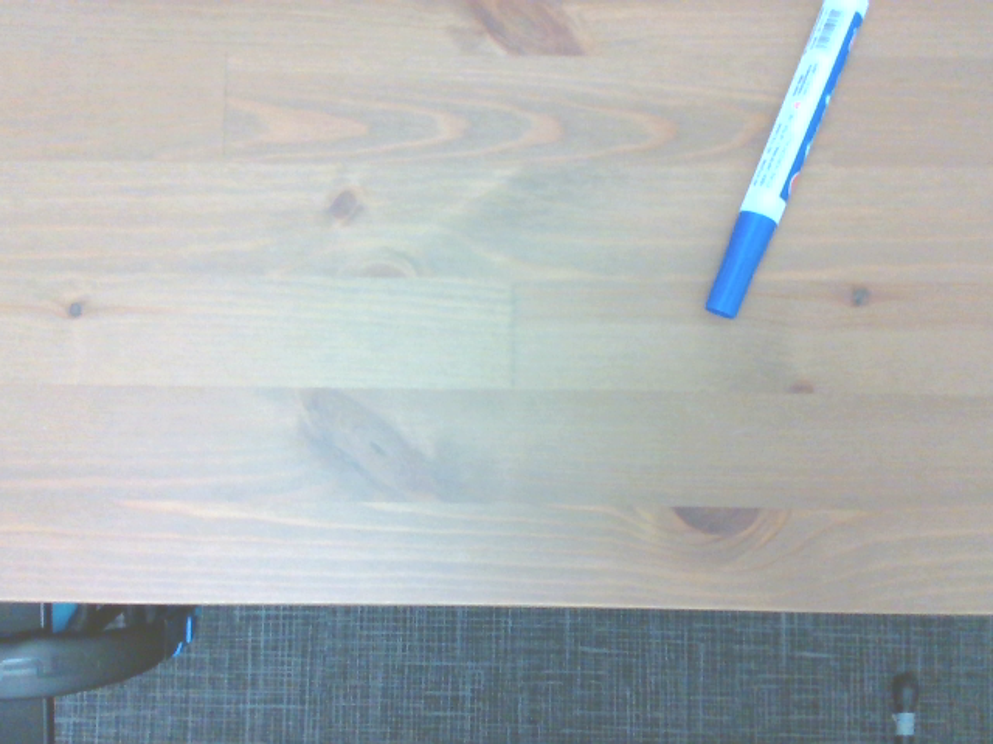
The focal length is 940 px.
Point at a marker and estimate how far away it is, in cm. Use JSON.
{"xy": [784, 161], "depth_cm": 36.4}
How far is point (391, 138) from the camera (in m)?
0.383
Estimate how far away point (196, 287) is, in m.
0.382
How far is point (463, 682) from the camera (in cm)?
103.4
